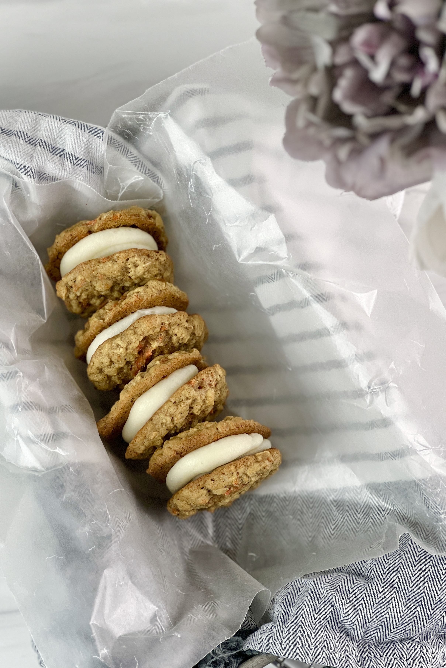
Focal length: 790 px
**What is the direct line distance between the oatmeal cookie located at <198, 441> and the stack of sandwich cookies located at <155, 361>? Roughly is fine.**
5 cm

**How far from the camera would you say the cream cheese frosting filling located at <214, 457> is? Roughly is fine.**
44 cm

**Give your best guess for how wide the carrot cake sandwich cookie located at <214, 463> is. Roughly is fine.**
7 cm

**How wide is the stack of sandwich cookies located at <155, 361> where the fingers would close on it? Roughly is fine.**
7 cm

